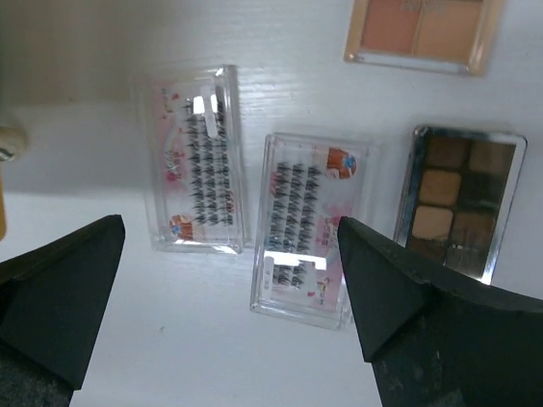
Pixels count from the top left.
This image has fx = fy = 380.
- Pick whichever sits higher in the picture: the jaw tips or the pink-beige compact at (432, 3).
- the pink-beige compact at (432, 3)
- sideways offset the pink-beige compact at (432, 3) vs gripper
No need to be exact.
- right by 10 cm
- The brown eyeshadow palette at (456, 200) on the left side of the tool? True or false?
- false
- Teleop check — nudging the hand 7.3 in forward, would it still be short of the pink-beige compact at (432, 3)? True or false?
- false
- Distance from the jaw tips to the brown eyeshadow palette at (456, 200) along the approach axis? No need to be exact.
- ~4 cm
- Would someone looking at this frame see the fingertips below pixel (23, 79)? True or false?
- true
